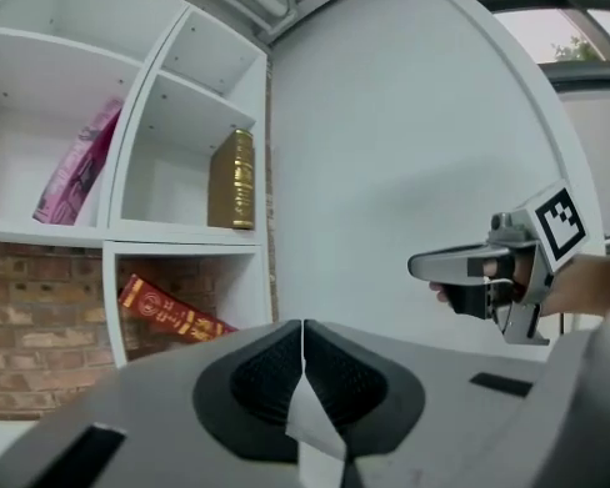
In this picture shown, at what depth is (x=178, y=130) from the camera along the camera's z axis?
384 millimetres

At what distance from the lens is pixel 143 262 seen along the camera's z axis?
1.386 ft

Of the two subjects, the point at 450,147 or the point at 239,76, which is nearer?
the point at 450,147

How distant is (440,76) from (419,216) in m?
0.487

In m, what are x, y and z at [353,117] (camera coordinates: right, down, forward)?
(0.185, -0.471, 0.611)

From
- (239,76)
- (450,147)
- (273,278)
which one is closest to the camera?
(450,147)

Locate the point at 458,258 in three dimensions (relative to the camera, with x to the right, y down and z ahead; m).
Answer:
(0.147, 0.017, 0.155)

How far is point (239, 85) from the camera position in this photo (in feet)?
1.648

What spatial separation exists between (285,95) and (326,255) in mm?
856

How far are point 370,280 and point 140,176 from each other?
2.430 ft

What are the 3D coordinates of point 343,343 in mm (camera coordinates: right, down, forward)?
(17, 45, 80)

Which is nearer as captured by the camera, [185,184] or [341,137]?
[185,184]

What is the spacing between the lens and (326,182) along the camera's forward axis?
0.686 m

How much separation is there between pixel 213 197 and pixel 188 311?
0.279 m

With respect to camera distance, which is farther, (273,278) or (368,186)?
(273,278)

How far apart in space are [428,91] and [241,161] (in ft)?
2.067

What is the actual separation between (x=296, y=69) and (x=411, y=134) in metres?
0.765

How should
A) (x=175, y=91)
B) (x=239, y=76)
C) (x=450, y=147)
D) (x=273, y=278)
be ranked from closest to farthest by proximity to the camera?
(x=175, y=91), (x=450, y=147), (x=239, y=76), (x=273, y=278)

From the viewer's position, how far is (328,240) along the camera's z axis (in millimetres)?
683

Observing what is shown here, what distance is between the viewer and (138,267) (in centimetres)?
41.0

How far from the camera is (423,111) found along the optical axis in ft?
1.518

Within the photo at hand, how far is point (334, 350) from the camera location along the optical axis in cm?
8.1

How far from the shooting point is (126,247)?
0.210m
